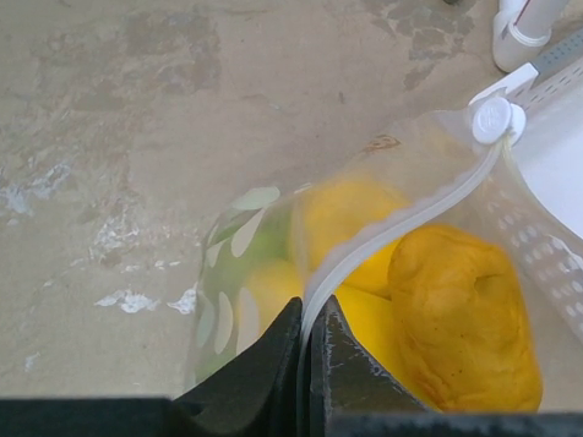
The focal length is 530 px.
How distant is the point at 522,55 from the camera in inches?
15.21

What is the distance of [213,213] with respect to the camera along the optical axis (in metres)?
0.391

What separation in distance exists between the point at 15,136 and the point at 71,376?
0.600ft

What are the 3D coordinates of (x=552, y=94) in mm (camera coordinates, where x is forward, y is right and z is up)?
(396, 207, 98)

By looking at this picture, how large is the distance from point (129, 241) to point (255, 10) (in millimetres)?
215

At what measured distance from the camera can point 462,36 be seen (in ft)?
1.421

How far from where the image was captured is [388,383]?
8.5 centimetres

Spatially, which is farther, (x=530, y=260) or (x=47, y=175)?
(x=47, y=175)

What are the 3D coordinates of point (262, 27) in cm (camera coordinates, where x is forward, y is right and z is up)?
(43.6, -2.3, 15.7)

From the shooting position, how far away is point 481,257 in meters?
0.200

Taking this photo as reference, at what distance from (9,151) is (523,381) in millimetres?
382

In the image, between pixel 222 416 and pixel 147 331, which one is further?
pixel 147 331

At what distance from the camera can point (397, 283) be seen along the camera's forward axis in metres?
0.214

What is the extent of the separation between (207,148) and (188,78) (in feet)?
0.205

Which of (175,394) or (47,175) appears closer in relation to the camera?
(175,394)

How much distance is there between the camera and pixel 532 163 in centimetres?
39.6

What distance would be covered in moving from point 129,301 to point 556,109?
0.360m

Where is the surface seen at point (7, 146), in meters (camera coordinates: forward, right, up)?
(0.408, -0.208, 0.054)

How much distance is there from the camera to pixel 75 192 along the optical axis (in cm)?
39.7

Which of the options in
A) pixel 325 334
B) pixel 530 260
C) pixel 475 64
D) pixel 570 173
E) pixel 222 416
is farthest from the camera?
pixel 475 64

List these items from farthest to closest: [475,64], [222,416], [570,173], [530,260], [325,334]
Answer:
[475,64]
[570,173]
[530,260]
[325,334]
[222,416]

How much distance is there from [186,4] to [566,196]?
13.53 inches

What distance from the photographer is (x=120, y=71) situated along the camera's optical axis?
425mm
